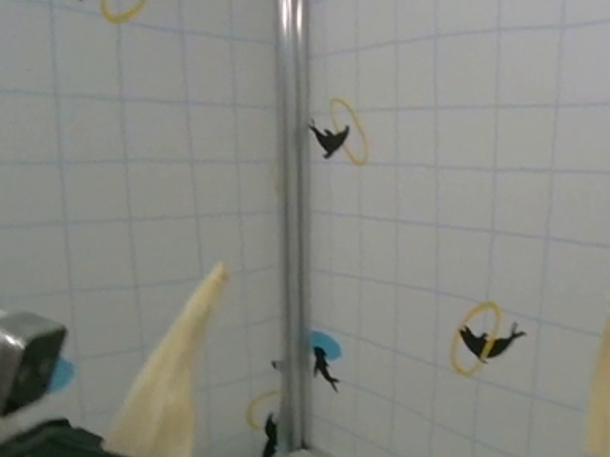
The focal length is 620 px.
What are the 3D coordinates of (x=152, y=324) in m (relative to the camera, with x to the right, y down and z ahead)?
(-0.203, 0.131, 0.855)

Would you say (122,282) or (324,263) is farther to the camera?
(324,263)

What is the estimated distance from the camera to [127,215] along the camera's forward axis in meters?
0.821

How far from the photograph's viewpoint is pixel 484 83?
2.292 ft

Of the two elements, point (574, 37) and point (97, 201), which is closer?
point (574, 37)

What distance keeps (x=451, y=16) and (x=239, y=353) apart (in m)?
0.558

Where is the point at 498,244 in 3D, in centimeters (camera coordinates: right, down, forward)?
(22.4, 1.8, 69.7)

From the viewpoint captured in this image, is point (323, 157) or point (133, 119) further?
point (323, 157)

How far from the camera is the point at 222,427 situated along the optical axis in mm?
939

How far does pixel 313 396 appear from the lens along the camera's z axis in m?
0.993

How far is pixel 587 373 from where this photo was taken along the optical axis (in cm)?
61.7

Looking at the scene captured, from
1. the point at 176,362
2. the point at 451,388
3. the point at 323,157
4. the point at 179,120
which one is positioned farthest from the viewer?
the point at 323,157

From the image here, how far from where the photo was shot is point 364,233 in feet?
2.855

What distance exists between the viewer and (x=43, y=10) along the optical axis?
2.434ft

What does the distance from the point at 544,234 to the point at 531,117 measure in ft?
0.418

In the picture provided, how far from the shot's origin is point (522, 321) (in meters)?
0.678

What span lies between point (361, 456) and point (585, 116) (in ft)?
1.926

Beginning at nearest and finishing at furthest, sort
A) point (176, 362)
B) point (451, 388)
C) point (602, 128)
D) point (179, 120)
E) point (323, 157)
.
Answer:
point (176, 362), point (602, 128), point (451, 388), point (179, 120), point (323, 157)

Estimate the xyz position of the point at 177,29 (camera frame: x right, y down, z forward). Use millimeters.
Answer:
(-160, -255, 839)

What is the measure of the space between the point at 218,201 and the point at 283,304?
19.6 centimetres

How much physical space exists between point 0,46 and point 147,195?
0.227 meters

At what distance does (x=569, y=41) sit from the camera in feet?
2.017

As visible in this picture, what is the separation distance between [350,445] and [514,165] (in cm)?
50.6
